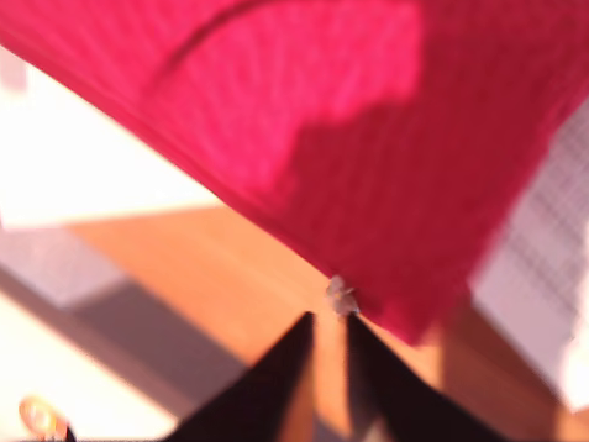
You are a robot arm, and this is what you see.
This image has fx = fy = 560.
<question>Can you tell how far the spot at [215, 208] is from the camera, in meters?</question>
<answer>about 0.287 m</answer>
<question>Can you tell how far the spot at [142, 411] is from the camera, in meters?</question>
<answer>about 0.350 m</answer>
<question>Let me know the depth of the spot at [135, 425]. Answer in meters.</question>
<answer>about 0.356 m</answer>
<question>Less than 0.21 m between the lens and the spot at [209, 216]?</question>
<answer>no</answer>
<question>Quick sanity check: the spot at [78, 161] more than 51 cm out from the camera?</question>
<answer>no</answer>
